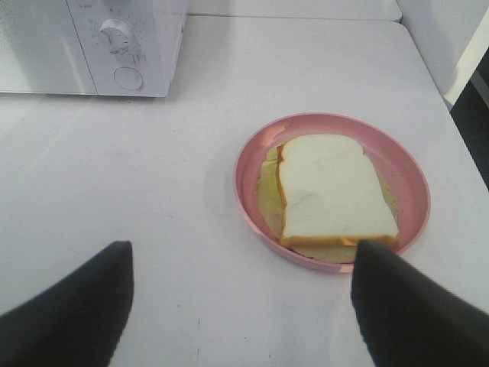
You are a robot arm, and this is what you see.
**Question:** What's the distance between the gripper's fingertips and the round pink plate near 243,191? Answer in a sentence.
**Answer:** The gap is 30.5 cm.

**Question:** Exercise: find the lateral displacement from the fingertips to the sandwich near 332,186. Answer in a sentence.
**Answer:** That's 9.4 cm right.

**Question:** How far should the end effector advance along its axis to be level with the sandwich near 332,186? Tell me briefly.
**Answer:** The sandwich near 332,186: 24.9 cm.

